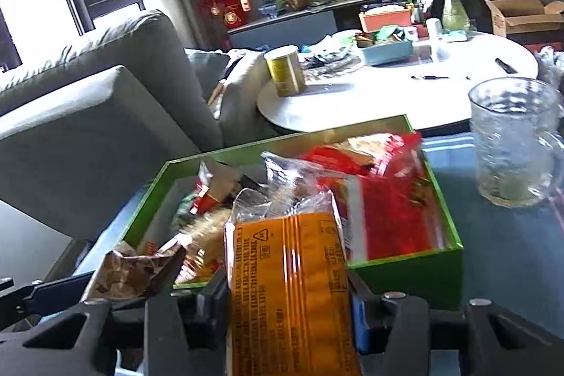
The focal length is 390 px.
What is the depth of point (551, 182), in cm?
28.3
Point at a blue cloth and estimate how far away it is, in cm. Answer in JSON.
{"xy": [539, 254], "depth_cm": 25.4}
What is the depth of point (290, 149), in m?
0.396
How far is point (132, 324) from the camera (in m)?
0.082
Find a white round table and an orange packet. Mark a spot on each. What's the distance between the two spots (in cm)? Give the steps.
White round table: pixel (397, 81), depth ~ 85.7 cm
Orange packet: pixel (290, 295), depth ~ 11.0 cm
Gap in the image plane ~ 36.9 cm
Depth gap = 85.7 - 11.0 = 74.7 cm
Total distance = sqrt(gap in the image plane**2 + depth gap**2) = sqrt(36.9**2 + 74.7**2) = 83.3 cm
